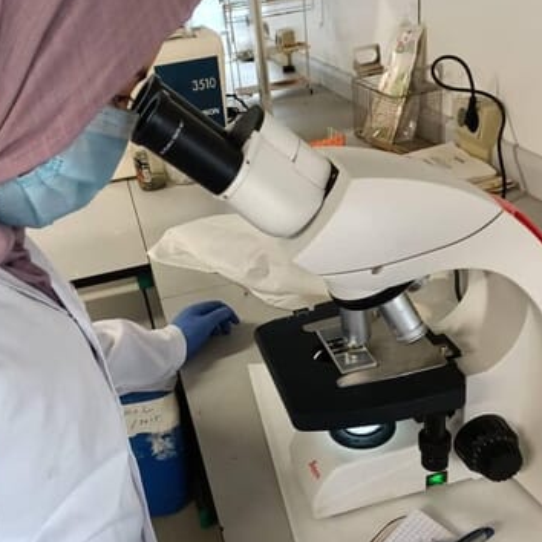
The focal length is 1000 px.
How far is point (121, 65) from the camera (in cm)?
74.1
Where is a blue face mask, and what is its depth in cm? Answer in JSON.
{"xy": [63, 175], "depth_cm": 79.3}
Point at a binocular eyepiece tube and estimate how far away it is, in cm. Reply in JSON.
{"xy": [186, 137], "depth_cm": 71.4}
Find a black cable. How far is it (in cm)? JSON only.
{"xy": [473, 107], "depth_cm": 146.5}
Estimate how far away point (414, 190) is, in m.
0.749
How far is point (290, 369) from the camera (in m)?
0.911
